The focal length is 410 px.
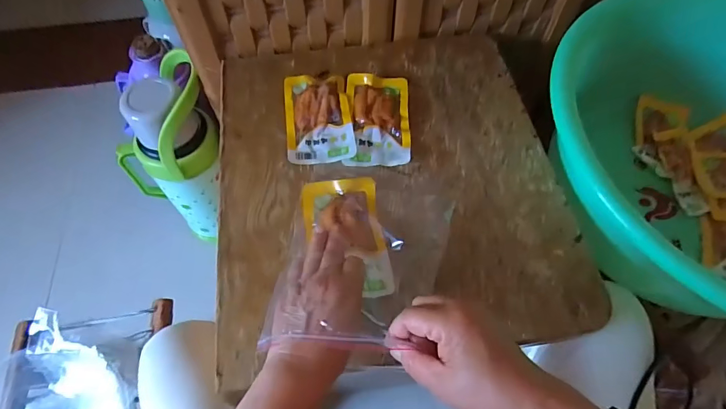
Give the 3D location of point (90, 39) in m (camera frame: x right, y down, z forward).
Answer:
(-1.092, -0.661, 1.647)

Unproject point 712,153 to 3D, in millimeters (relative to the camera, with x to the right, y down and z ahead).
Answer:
(535, -78, 629)

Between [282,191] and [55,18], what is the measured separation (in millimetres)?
1757

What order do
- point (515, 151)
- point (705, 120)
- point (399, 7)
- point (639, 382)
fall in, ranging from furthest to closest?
point (705, 120) > point (399, 7) > point (515, 151) > point (639, 382)

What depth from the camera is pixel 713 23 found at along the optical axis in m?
0.586

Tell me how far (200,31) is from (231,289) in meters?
0.352

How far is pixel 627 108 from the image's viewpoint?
2.172 ft

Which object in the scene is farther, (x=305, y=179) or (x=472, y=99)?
(x=472, y=99)

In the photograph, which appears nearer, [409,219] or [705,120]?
[409,219]

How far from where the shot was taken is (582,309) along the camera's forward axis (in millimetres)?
413

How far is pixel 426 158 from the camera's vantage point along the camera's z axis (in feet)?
1.643

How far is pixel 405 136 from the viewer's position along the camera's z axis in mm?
511

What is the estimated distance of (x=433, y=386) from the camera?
11.46 inches

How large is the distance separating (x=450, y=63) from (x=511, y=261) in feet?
0.987

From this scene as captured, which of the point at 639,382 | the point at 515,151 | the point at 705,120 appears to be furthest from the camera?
the point at 705,120

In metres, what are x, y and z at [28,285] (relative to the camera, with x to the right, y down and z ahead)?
(-1.305, 0.314, 1.602)

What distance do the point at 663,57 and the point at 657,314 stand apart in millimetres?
382

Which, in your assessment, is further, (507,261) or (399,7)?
(399,7)

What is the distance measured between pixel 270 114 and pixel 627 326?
0.479m

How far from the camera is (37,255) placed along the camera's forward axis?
62.96 inches

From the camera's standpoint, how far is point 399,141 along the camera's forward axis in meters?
0.509

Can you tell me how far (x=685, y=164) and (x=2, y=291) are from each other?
2.058 m

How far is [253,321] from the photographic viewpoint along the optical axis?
406mm
